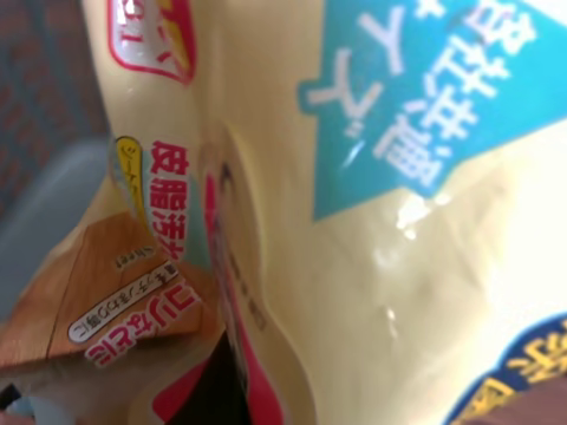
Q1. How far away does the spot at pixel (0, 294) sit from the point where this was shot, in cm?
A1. About 33.8 cm from the camera.

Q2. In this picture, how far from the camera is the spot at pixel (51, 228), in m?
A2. It's about 0.361 m away.

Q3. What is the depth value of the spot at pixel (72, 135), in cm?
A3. Looks like 35.3 cm.

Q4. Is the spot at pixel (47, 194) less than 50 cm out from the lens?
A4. yes

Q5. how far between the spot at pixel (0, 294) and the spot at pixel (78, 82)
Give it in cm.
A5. My estimate is 20.3 cm.

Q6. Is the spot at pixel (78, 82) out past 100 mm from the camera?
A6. yes

